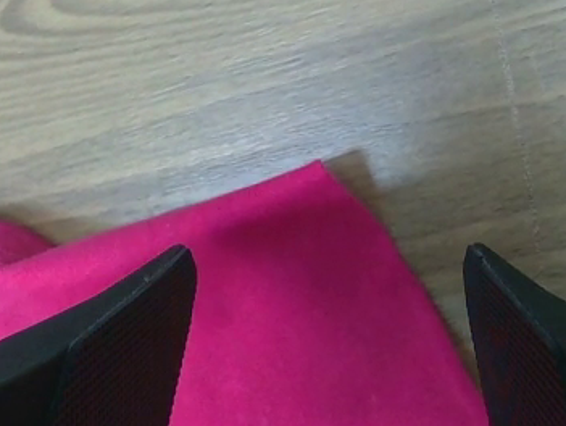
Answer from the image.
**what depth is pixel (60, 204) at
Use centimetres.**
approx. 20.7 centimetres

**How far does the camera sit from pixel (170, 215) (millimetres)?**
approx. 186 millimetres

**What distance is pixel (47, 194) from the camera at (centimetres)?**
approx. 20.8 centimetres

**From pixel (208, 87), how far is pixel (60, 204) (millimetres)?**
approx. 65 millimetres

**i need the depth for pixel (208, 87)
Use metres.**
approx. 0.179 metres

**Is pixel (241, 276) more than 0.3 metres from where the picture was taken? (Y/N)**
N

